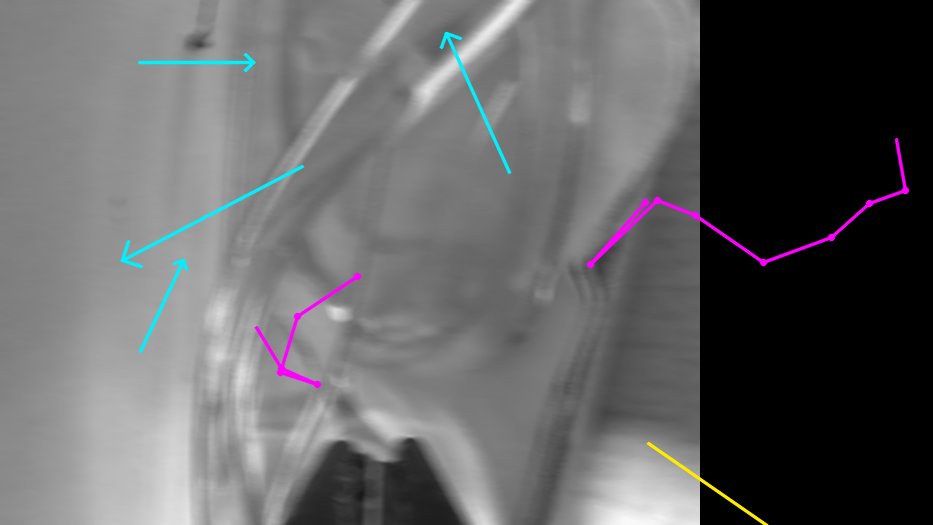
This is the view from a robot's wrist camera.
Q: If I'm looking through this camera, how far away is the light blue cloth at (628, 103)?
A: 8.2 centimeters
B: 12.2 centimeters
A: A
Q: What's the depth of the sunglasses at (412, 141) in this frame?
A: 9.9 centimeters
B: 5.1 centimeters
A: A
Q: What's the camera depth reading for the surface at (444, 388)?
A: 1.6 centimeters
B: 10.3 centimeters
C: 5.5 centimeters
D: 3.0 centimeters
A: B
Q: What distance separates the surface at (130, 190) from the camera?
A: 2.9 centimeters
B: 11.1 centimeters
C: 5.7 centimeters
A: B
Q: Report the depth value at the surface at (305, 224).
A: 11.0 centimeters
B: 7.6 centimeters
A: A
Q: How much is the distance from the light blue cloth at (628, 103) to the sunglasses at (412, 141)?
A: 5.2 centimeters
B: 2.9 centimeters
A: B
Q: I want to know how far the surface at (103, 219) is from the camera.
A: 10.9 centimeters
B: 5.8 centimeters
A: A
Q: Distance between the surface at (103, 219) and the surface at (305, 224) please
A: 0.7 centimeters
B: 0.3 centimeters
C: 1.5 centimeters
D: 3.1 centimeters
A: D
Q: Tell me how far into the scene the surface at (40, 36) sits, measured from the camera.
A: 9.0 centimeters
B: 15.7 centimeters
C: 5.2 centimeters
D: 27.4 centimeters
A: A
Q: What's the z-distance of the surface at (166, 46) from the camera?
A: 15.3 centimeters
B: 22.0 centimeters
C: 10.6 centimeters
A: C
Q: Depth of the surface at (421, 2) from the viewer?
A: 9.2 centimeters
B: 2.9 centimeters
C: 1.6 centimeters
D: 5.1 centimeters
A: A
